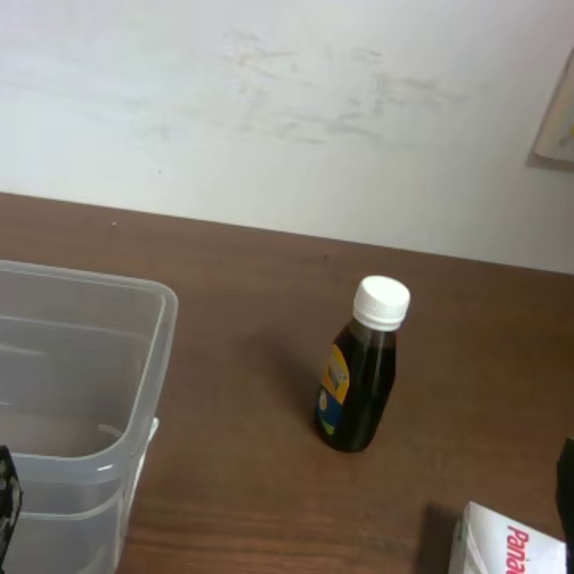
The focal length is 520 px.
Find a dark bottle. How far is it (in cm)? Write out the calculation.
Location: (356, 389)
Edge pixels: (330, 353), (393, 374)
Size in the image = √((393 − 330)² + (374 − 353)²) = 66 px
Physical size ≈ 4.0 cm
Depth = focal length × physical size / size in the image = 520 × 4.0 / 66 = 31.5 cm
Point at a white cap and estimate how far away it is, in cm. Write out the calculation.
Location: (385, 295)
Edge pixels: (373, 329), (388, 278)
Size in the image = √((388 − 373)² + (329 − 278)²) = 53 px
Physical size ≈ 3.1 cm
Depth = focal length × physical size / size in the image = 520 × 3.1 / 53 = 30.4 cm
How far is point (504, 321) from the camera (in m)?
0.546
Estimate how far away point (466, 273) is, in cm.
63.9
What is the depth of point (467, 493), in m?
0.324
